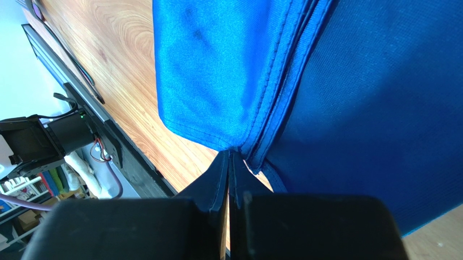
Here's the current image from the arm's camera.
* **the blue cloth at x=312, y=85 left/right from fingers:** right by 3.7 cm
